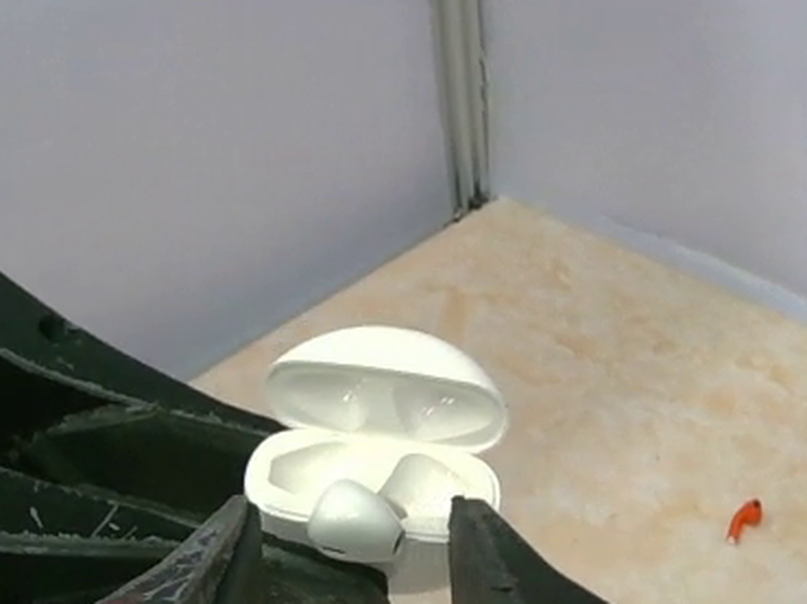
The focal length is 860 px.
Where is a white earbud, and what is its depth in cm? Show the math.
Location: (352, 526)
Edges: (317, 507), (397, 547)
Apparent span = √((397 - 317)² + (547 - 507)²) = 89 px
True span ≈ 1.6 cm
Distance = focal length × true span / apparent span = 860 × 1.6 / 89 = 15.5 cm
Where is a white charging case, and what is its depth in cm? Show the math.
Location: (391, 411)
Edges: (286, 429), (488, 448)
Apparent span = √((488 - 286)² + (448 - 429)²) = 203 px
True span ≈ 4.0 cm
Distance = focal length × true span / apparent span = 860 × 4.0 / 203 = 16.9 cm
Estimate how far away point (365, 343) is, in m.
0.16
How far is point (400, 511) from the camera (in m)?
0.15
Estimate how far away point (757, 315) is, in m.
0.68
